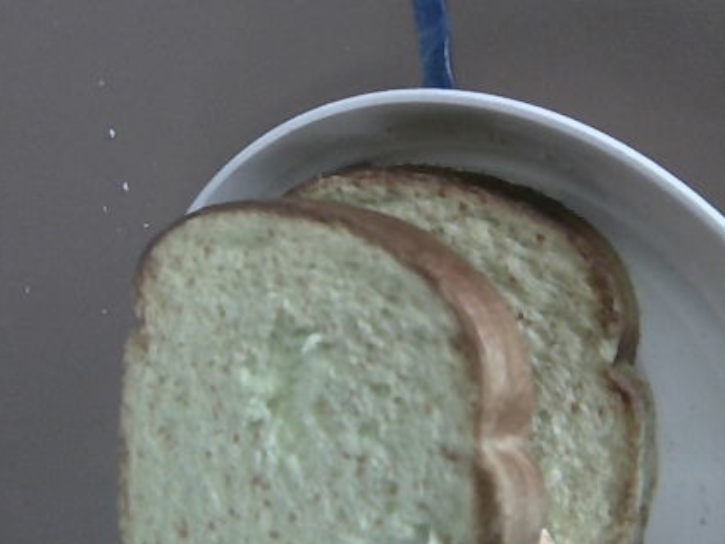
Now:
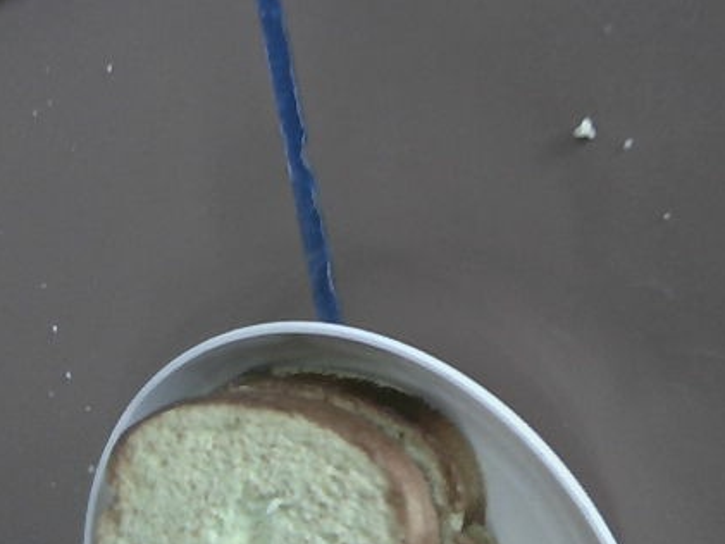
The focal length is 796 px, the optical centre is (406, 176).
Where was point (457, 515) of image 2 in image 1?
[609, 342]
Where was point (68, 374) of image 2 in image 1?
[125, 185]
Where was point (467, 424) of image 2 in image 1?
[618, 240]
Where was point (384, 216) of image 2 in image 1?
out of view
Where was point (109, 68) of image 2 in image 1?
out of view
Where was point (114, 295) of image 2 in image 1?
[182, 91]
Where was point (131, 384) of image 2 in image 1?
[198, 197]
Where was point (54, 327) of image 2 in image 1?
[111, 131]
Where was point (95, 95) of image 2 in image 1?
out of view
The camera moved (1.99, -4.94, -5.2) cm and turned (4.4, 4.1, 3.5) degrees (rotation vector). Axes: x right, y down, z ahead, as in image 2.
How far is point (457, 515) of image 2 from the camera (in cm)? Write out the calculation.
Same point in image 1: (609, 342)
Lens distortion: small
Corrected for the turn = (609, 342) rotated by (-4.4, -4.1, -3.5) degrees = (564, 393)
Parallax in y = 393 − 515 = -122 px
Pixels from centre = 393 − 176 = 217 px
Depth = (focal length × move down − pixels from centre × move ahead) / parallax = (796 × (-4.94) − 217 × (-5.2)) / (-122) = (-3932.24 − (-1128.4)) / (-122) = -2803.84 / (-122) = 23.0 cm
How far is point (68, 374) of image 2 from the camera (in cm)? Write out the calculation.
Same point in image 1: (125, 185)
Lens distortion: small
Corrected for the turn = (125, 185) rotated by (-4.4, -4.1, -3.5) degrees = (61, 267)
Parallax in y = 267 − 374 = -107 px
Pixels from centre = 267 − 176 = 91 px
Depth = (focal length × move down − pixels from centre × move ahead) / parallax = (796 × (-4.94) − 91 × (-5.2)) / (-107) = (-3932.24 − (-473.2)) / (-107) = -3459.04 / (-107) = 32.3 cm
